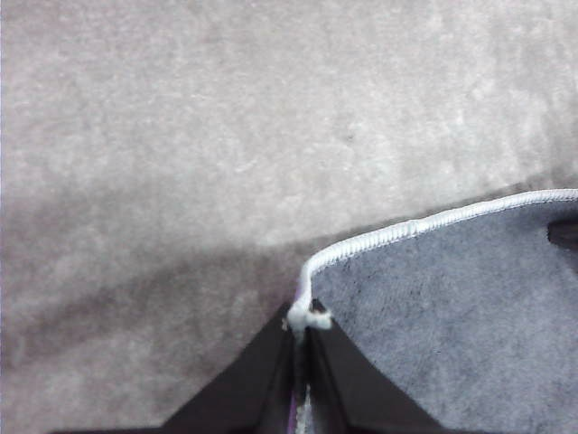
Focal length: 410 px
3D dist the surface at (539, 270) to the surface at (34, 348):
23 centimeters
sensor-to-surface at (197, 386) distance:
13 centimeters
the surface at (214, 410) camera depth:
7 centimeters
3D distance between the surface at (498, 251) and the surface at (550, 39):
15 centimeters
the surface at (197, 386) distance from the surface at (214, 410):
6 centimeters
depth to the surface at (550, 39):
26 centimeters
depth reading for the surface at (498, 251):
21 centimeters
the surface at (34, 348) vs the surface at (539, 270) nearer:
the surface at (34, 348)
